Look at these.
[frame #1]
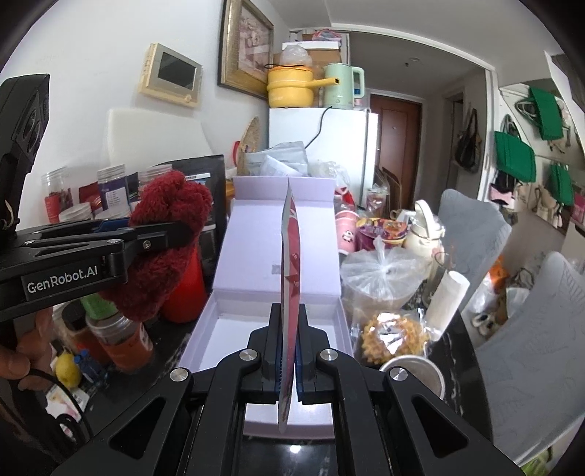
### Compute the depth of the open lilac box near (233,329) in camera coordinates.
About 36.7 centimeters.

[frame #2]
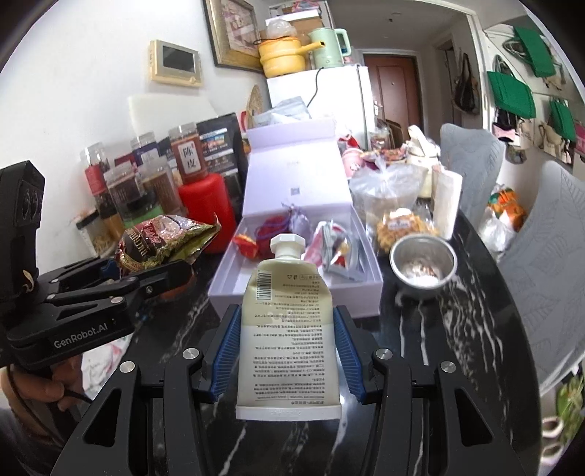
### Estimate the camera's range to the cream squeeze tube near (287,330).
About 10.5 centimeters.

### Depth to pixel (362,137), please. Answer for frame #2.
About 96.5 centimeters.

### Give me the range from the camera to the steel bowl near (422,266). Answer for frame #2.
About 30.7 centimeters.

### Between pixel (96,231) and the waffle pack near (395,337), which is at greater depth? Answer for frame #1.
The waffle pack near (395,337).

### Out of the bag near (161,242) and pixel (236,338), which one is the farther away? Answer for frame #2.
The bag near (161,242).

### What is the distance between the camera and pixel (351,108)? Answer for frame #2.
About 89.5 centimeters.

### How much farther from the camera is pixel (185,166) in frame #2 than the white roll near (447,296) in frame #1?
8.1 centimeters.

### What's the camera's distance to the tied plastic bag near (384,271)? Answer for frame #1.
About 35.5 centimeters.

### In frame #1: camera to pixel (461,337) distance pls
About 32.3 centimeters.

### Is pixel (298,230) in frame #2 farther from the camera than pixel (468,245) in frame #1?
No.

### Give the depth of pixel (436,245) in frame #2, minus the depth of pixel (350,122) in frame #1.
-58.3 centimeters.

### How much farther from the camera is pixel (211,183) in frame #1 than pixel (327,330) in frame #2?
29.7 centimeters.

